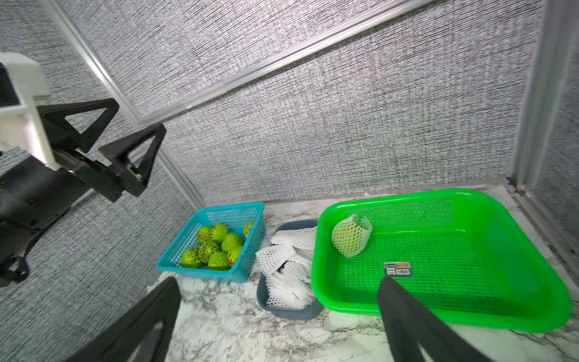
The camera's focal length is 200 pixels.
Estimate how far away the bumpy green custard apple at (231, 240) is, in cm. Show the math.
Actual size: about 7.0 cm
Edges: (221, 246), (240, 236)
Apparent size = sqrt((240 - 221)^2 + (246 - 236)^2) = 21 px
Distance from the camera = focal length * actual size / apparent size = 200 * 7.0 / 21 = 66.7 cm
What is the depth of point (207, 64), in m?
0.617
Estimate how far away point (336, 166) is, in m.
0.675
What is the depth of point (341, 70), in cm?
51.0
